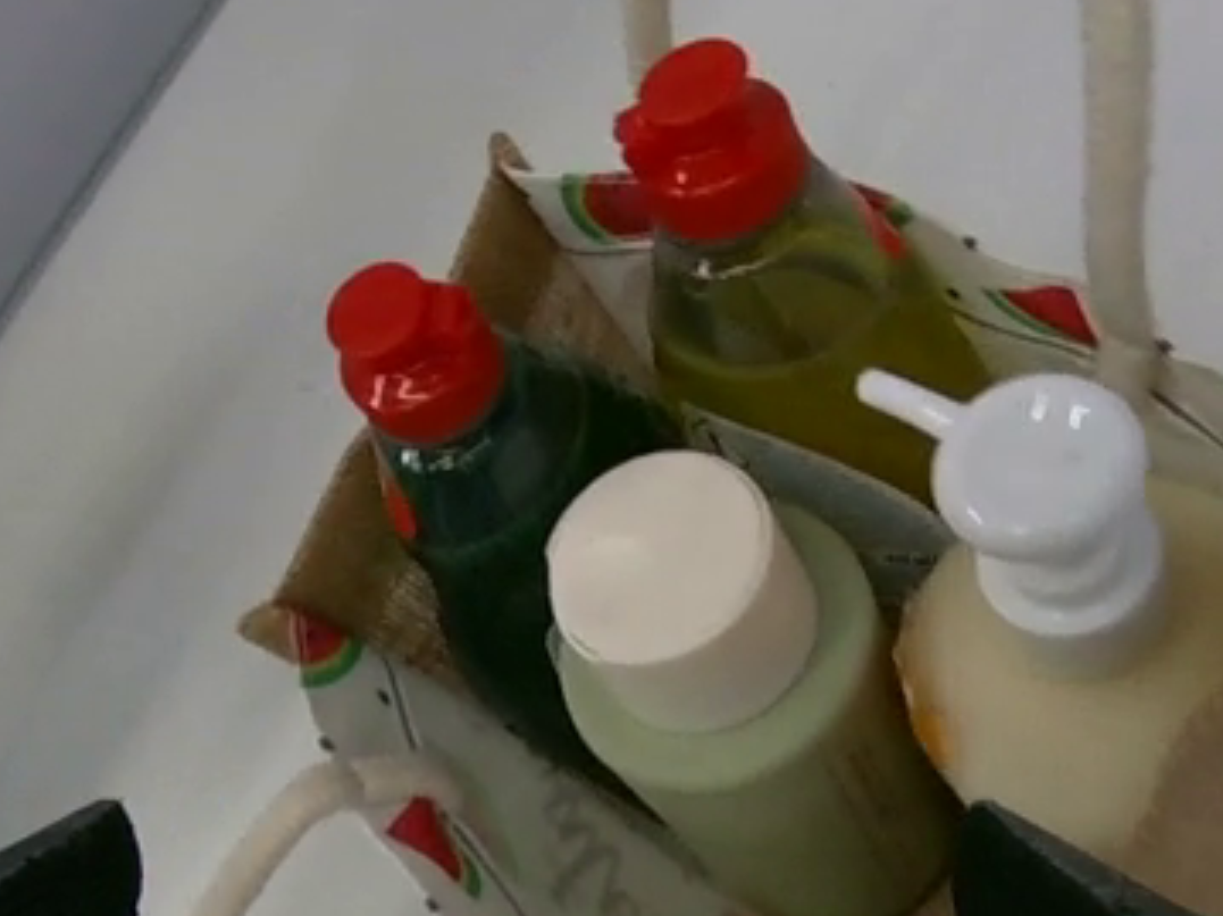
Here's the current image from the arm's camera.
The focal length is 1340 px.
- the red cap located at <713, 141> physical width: 2.8 cm
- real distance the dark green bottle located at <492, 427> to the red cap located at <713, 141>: 6.8 cm
